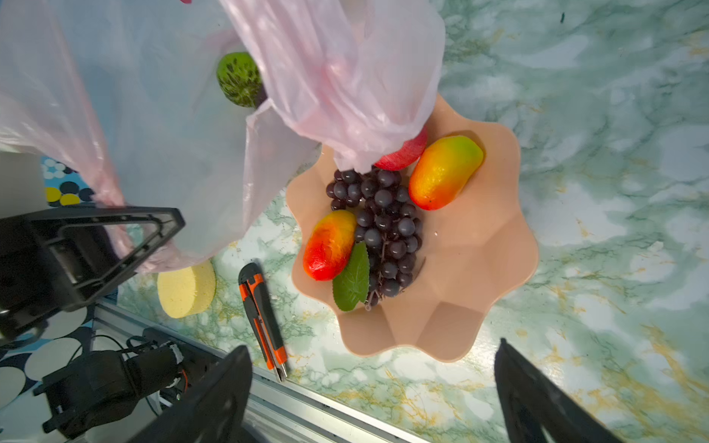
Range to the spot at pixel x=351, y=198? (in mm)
Estimated at 279mm.
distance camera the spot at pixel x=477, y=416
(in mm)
About 262mm from the camera.
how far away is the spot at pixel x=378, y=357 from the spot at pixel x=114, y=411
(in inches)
About 14.9in apart.
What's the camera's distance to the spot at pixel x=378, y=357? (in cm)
It's about 31.4cm away.
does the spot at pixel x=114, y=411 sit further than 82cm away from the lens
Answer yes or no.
no
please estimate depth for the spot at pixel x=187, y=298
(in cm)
Its depth is about 42.8cm.
